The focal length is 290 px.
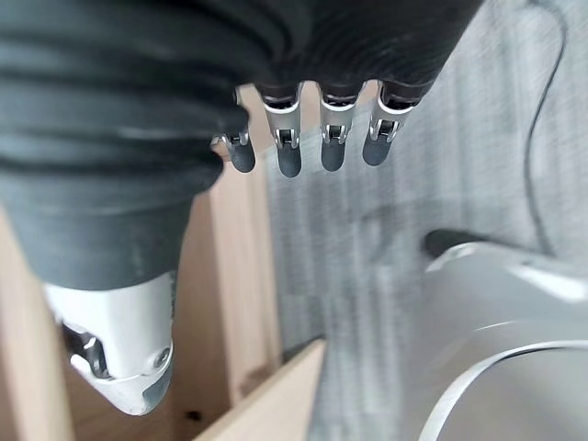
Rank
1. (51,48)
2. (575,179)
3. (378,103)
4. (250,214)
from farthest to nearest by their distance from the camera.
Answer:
(250,214), (575,179), (378,103), (51,48)

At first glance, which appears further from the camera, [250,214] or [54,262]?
[250,214]

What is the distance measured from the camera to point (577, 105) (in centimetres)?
43.6

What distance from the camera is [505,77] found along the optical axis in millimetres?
481

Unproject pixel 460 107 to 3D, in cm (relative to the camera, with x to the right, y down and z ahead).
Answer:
(32.3, -22.8, 51.5)

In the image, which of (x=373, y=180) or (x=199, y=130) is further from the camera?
(x=373, y=180)

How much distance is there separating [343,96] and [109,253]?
0.398 feet

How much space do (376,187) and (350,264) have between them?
16.9 cm

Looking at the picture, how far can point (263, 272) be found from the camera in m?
0.676

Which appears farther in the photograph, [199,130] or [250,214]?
[250,214]

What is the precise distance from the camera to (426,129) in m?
0.543

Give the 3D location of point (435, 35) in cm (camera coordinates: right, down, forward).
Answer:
(3.4, -4.3, 6.3)

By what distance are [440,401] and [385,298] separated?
0.446 m

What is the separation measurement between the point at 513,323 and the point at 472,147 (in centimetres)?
42.4

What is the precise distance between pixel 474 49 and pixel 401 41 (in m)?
0.607

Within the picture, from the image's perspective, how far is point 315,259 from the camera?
66.7 cm

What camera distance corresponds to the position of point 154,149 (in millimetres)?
45

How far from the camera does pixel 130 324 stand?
52 mm

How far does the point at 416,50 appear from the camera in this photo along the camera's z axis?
67 millimetres

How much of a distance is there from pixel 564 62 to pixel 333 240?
480 millimetres

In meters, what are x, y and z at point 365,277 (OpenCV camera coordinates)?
(0.181, 0.089, 0.612)

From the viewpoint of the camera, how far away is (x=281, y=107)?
0.414ft

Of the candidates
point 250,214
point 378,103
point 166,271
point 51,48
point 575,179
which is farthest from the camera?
point 250,214
